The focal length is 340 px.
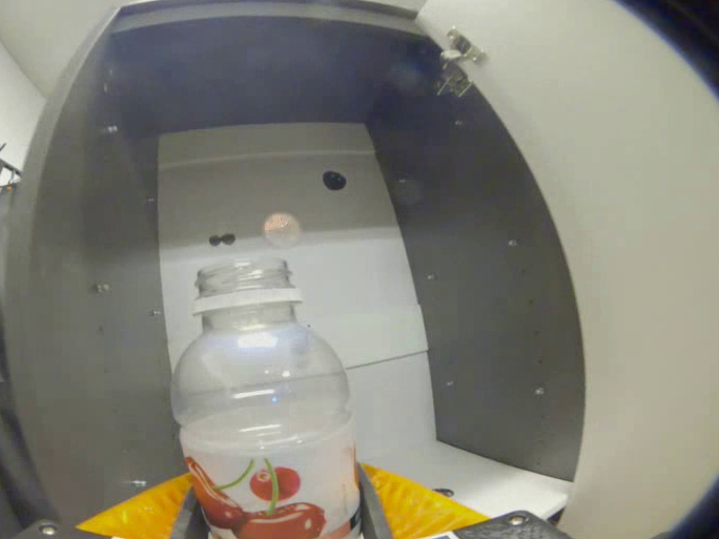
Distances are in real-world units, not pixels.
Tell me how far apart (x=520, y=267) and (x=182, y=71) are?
18.41 inches

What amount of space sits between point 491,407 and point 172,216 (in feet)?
1.587

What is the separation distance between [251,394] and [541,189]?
29.5cm

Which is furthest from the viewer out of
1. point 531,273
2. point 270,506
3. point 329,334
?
point 329,334

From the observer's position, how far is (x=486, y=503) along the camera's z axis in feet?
0.820

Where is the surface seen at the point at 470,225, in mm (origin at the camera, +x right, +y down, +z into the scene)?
(127, -57, 364)

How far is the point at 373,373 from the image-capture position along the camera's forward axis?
16.79 inches

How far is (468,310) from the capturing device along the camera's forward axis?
1.259 feet

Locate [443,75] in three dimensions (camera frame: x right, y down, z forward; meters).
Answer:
(0.117, -0.259, 0.331)

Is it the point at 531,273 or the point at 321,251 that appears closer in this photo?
the point at 531,273

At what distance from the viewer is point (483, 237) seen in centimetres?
34.8

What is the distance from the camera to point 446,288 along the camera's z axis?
0.418m

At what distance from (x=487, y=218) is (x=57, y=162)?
37.8cm

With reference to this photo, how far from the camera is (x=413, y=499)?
3.56 inches

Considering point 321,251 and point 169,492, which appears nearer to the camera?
point 169,492

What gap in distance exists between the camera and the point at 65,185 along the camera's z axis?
151 mm

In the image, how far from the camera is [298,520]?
7.4 cm

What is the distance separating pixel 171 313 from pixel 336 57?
1.447 ft

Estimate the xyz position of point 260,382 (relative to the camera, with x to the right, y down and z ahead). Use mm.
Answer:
(-27, 37, 87)

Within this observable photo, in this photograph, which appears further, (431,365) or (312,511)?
(431,365)

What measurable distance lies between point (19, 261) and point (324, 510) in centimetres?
18.8

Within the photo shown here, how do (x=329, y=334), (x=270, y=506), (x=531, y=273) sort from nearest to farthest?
(x=270, y=506)
(x=531, y=273)
(x=329, y=334)

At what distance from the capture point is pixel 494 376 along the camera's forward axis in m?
0.347
